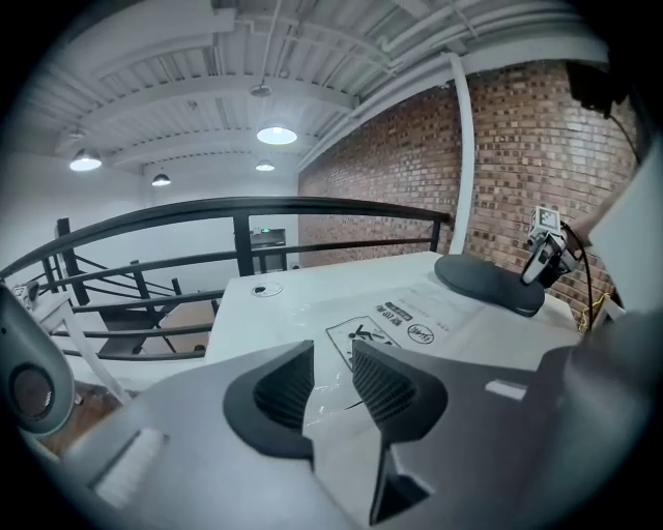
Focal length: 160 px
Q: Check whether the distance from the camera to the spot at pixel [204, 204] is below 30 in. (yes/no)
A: Yes.
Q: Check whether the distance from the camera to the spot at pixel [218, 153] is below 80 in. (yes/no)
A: No.
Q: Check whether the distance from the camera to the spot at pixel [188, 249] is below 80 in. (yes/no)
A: No.
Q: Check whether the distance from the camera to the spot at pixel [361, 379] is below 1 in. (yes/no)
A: No.
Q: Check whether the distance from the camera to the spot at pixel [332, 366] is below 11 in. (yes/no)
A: Yes.
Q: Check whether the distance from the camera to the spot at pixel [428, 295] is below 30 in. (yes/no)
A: Yes.
